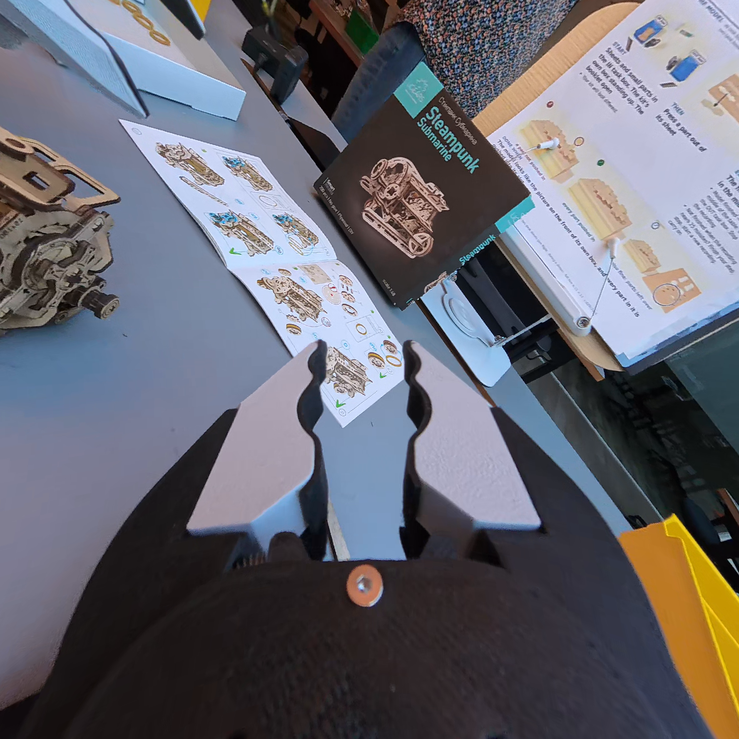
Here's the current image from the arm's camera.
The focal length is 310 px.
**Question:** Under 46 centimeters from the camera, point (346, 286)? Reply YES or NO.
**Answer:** YES

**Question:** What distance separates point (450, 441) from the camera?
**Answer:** 8.2 centimeters

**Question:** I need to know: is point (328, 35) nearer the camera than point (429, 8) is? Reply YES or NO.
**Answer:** NO

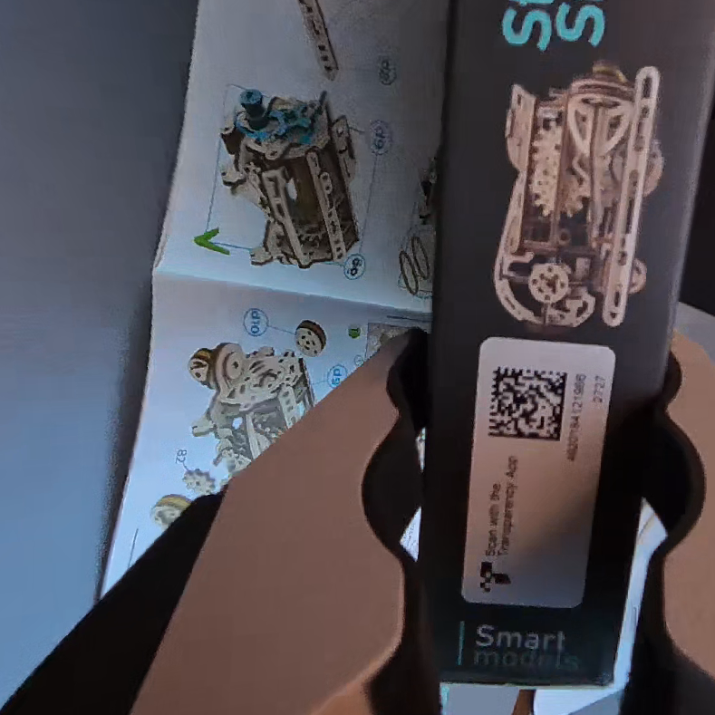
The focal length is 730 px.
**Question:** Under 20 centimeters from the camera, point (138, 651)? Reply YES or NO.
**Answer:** YES

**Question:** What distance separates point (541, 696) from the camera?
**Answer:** 40.1 centimeters

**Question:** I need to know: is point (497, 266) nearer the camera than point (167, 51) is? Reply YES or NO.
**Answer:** YES

